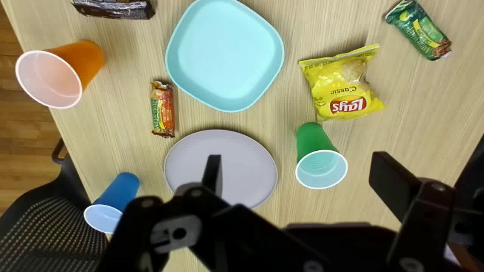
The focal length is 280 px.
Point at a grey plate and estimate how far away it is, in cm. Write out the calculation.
Pixel: (249, 171)
Opposite edges: (168, 153), (277, 178)
Size in the image = √((277 - 168)² + (178 - 153)²) = 112 px
Actual size ≈ 25.7 cm
Distance = focal length × actual size / size in the image = 280 × 25.7 / 112 = 64.2 cm
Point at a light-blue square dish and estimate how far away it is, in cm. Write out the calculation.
Pixel: (224, 57)
Opposite edges: (177, 24), (270, 84)
Size in the image = √((270 - 177)² + (84 - 24)²) = 111 px
Actual size ≈ 18.8 cm
Distance = focal length × actual size / size in the image = 280 × 18.8 / 111 = 47.4 cm
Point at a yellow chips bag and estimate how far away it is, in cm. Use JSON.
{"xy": [346, 100], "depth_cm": 49.6}
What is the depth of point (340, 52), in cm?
49.0
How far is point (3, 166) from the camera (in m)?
1.808
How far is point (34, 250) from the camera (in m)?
0.894
